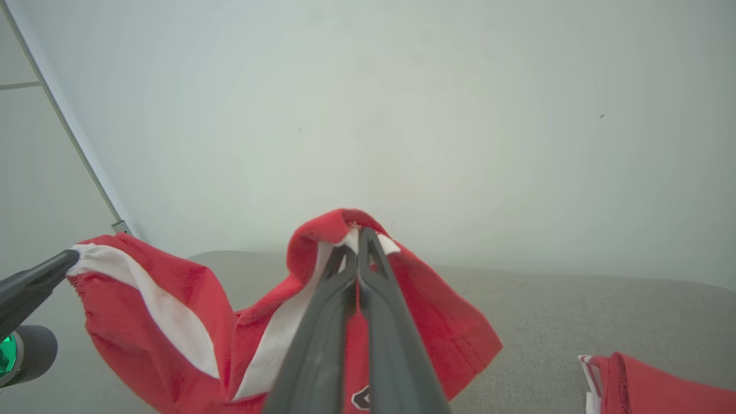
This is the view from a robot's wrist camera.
spatial distance the spot at column 457, row 230 to the spot at column 107, row 189 (cm): 121.0
the spot at column 107, row 189 depth value (cm): 99.9
the spot at column 540, row 61 camera range (cm): 42.0
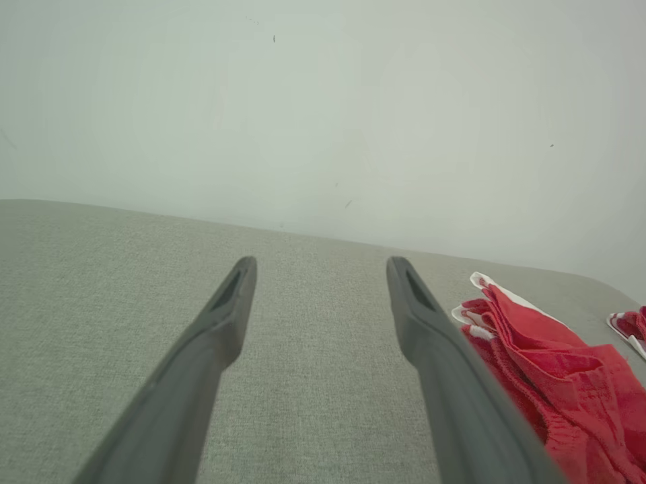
spatial distance the spot at column 63, row 423 to the spot at column 247, row 198 (cm): 44.9
the spot at column 15, row 72 depth value (cm): 44.7
the spot at column 63, row 423 camera range (cm): 18.3
